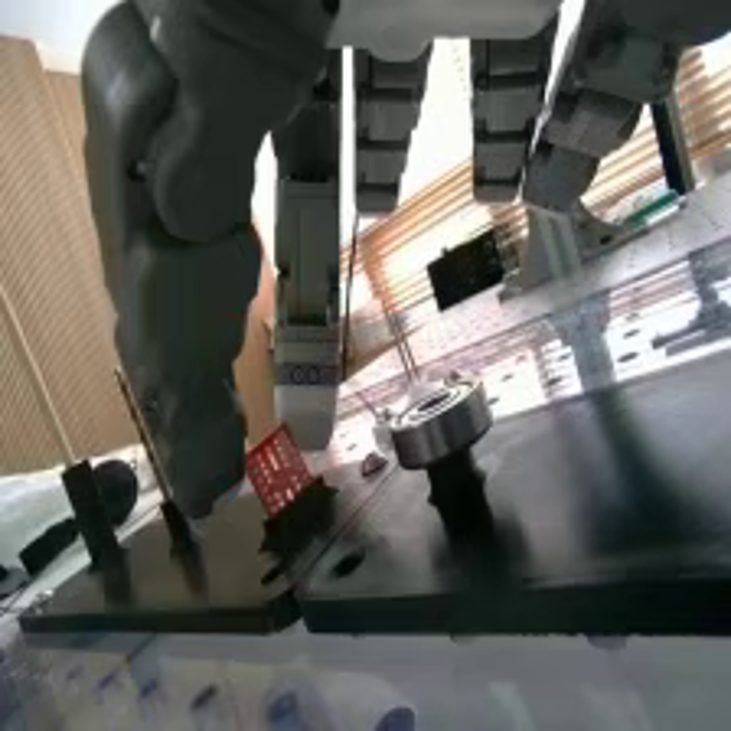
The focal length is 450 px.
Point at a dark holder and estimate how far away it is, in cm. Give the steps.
Position in the image: (285, 533)
Endpoints: (267, 550), (332, 491)
Span in the image = sqrt((332 - 267)^2 + (550 - 491)^2) = 88 px
Actual span: about 2.6 cm
Distance = focal length * actual span / span in the image = 450 * 2.6 / 88 = 13.3 cm
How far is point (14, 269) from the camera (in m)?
2.233
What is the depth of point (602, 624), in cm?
6.1
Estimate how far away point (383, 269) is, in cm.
313.4
